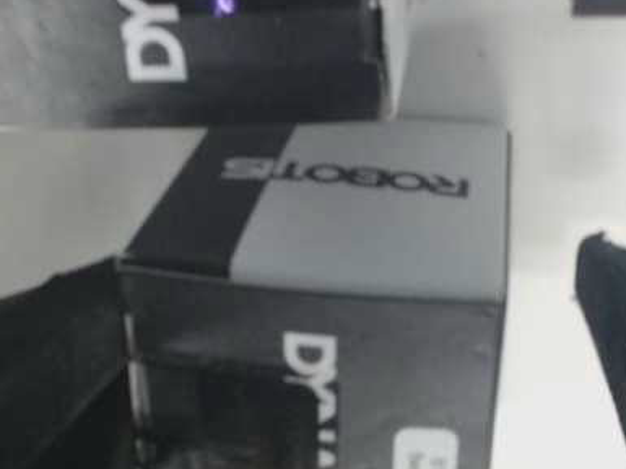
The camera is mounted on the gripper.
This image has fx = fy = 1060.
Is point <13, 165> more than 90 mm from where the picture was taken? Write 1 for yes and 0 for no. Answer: 1
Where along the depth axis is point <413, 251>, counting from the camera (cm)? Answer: I'd estimate 12.9 cm.
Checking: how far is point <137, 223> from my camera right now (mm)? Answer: Estimated at 190 mm.
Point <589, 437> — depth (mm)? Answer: It's roughly 201 mm from the lens.
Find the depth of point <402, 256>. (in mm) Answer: Point <402, 256> sits about 128 mm away.
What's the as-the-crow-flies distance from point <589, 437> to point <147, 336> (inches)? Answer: Roughly 3.7 in in a straight line.
